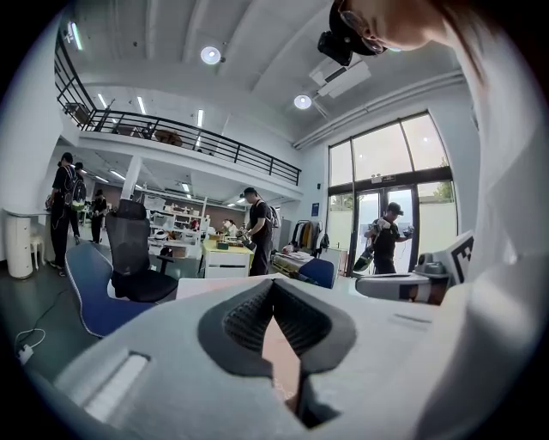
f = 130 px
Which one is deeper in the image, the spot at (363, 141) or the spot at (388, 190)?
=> The spot at (363, 141)
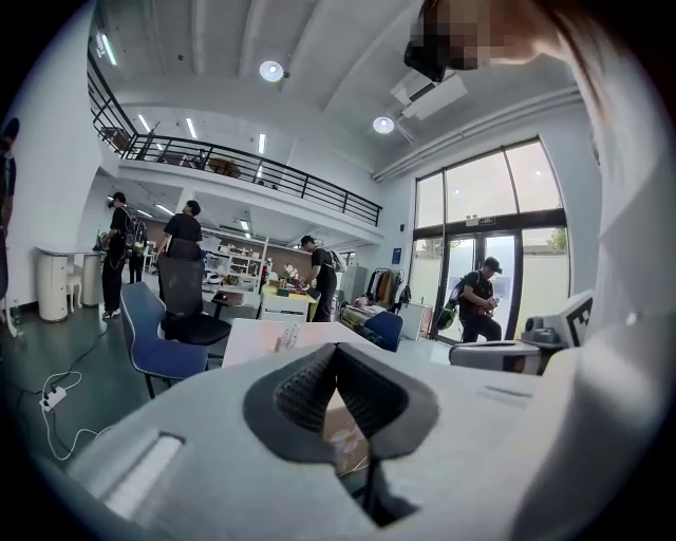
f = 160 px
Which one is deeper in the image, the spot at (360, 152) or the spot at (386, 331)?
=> The spot at (360, 152)
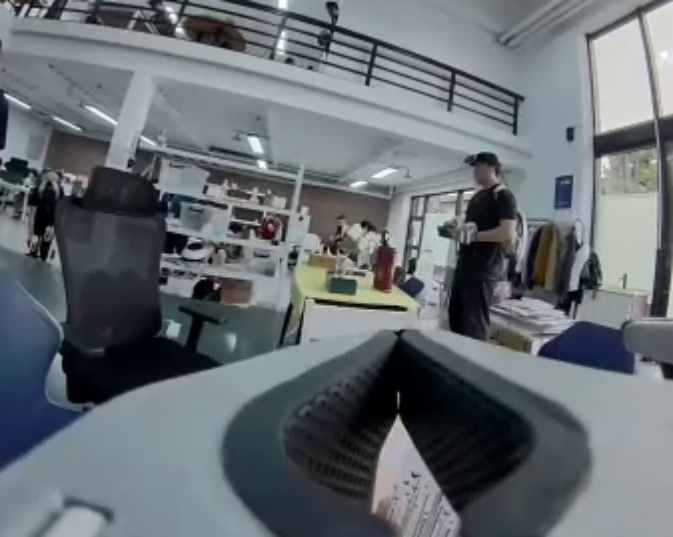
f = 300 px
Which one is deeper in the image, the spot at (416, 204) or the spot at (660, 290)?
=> The spot at (416, 204)
